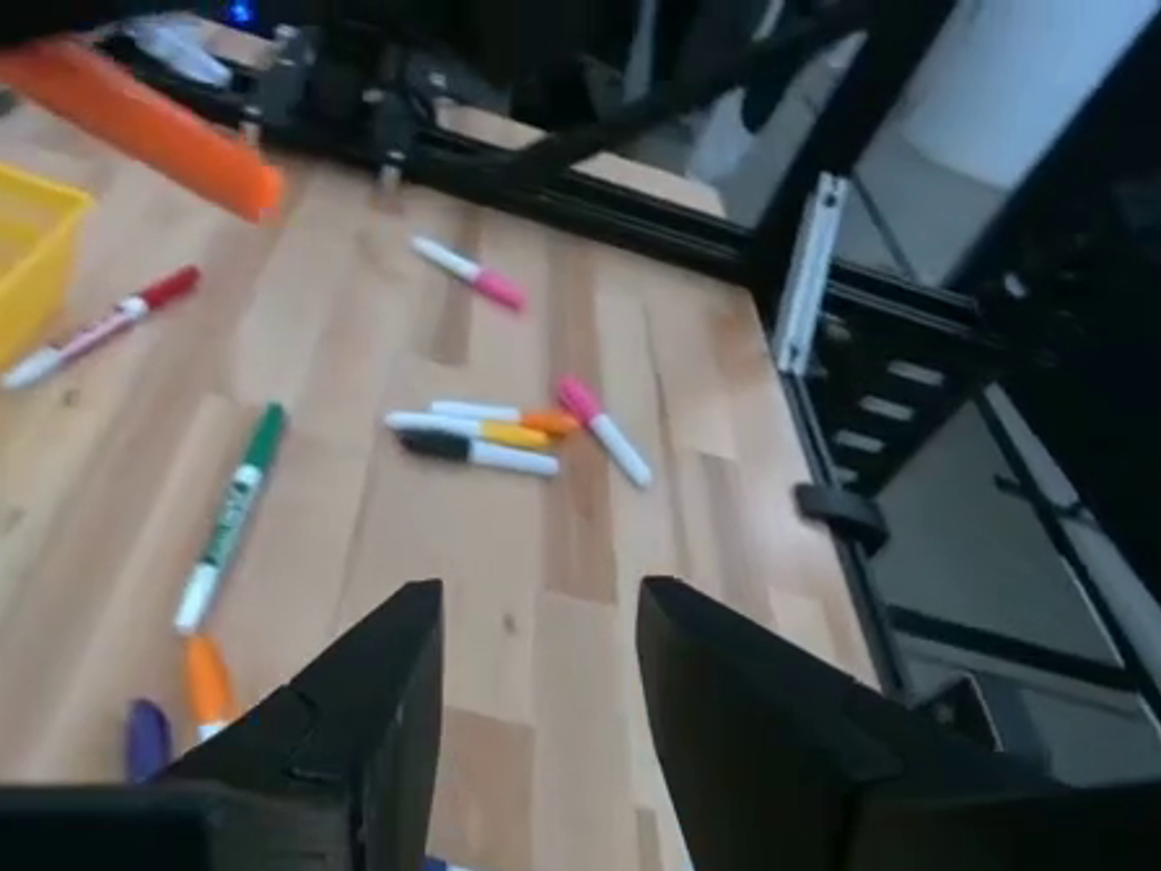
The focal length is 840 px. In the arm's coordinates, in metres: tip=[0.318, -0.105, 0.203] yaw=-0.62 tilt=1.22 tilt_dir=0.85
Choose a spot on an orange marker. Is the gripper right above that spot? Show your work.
Orange marker: at (55, 68)
Spot straight below the gripper: below the picture
Offset right in the picture ≈ -0.100 m
Offset up in the picture ≈ 0.109 m
Picture right, in the arm's axes = (cos(yaw), sin(yaw)) = (cos(-0.62), sin(-0.62)) = (0.814, -0.581)
Picture up, in the arm's axes = (-sin(yaw), cos(yaw)) = (0.581, 0.814)
Move = offset right × picture right + offset up × picture up = -0.100 × (0.814, -0.581) + 0.109 × (0.581, 0.814) = (-0.018, 0.147) m
New position = tip + move = (0.318, -0.105) + (-0.018, 0.147) = (0.300, 0.042) m
Distance to move = √((-0.018)² + 0.147²) = 0.148 m
Lined up (within 0.02 m)? 0.148 ≥ 0.02, so no
